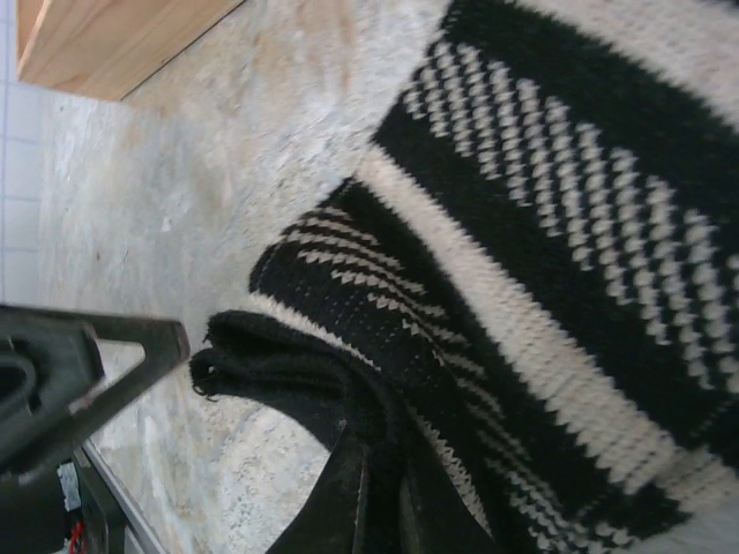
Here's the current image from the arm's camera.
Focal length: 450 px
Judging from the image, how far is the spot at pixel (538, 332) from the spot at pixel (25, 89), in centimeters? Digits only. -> 68.7
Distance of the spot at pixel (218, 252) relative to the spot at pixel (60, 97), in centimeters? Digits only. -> 36.9
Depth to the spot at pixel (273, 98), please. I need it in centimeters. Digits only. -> 14.8
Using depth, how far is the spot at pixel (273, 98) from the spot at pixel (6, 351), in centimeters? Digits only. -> 10.2
